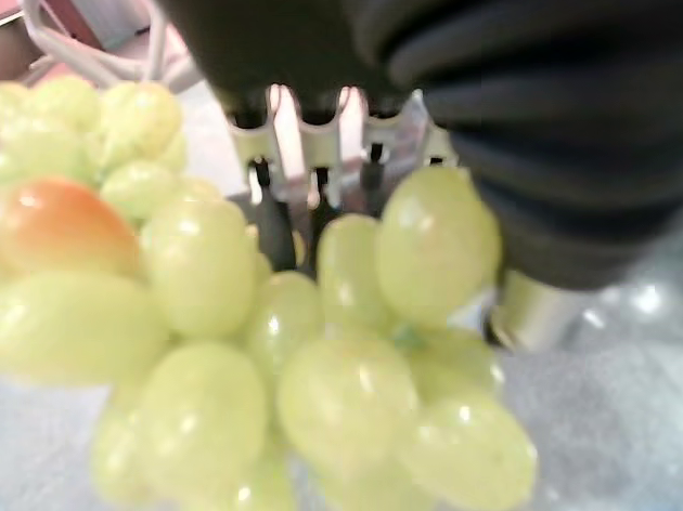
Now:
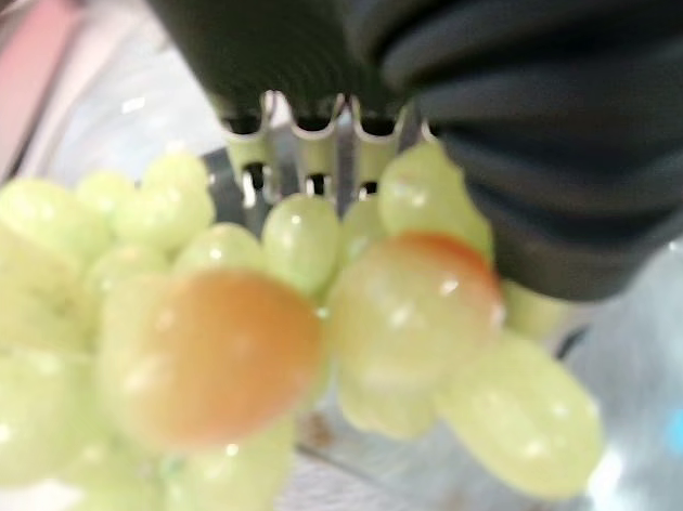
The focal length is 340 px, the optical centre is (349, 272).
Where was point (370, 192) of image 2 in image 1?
on the gripper
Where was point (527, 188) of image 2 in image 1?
on the gripper
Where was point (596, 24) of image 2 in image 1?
on the gripper
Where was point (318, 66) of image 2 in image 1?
on the gripper
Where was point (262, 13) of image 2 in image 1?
on the gripper
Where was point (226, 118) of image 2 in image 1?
on the gripper
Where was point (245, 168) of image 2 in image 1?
on the gripper
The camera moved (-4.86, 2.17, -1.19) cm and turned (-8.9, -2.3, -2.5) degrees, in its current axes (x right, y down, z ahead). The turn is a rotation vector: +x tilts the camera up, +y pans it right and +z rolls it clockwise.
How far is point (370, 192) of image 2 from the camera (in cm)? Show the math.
Same point in image 1: it moves with the camera, so can't triangulate
Depth ≈ 12.7 cm
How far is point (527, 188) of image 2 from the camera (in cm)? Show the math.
Same point in image 1: it moves with the camera, so can't triangulate
Depth ≈ 5.1 cm
